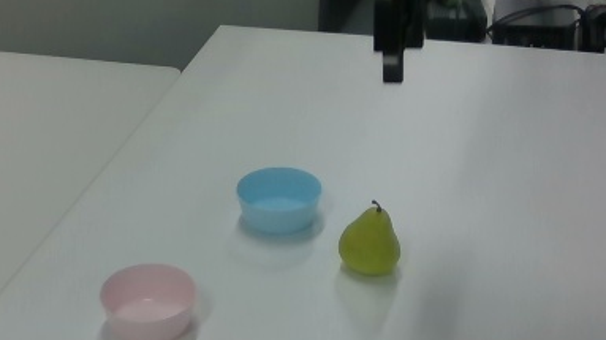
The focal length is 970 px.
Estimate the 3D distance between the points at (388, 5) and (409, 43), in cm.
14.3
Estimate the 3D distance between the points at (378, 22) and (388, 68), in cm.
6.0
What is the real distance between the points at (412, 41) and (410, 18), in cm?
10.3
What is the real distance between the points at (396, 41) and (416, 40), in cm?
12.7
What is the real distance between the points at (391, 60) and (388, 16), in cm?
5.7
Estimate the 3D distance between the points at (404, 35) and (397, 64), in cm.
3.1
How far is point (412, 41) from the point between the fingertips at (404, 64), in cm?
4.5
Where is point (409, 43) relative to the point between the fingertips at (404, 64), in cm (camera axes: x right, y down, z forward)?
1.3, -3.1, 3.0
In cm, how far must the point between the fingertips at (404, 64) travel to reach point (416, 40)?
4.5
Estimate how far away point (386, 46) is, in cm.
102.1
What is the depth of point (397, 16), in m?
1.000
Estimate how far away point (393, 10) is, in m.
0.999
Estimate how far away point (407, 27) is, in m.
1.030
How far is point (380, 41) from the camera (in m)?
1.025
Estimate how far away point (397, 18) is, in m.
1.000
